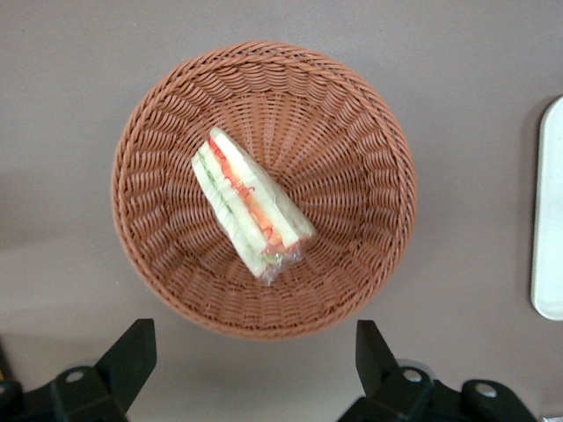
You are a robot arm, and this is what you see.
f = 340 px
### Someone wants to drag the basket at column 352, row 176 to the sandwich at column 250, row 203. Do they drag it right or left in the picture?
left

### Estimate the width of the basket at column 352, row 176: is it below 10 cm? (Y/N)
N.

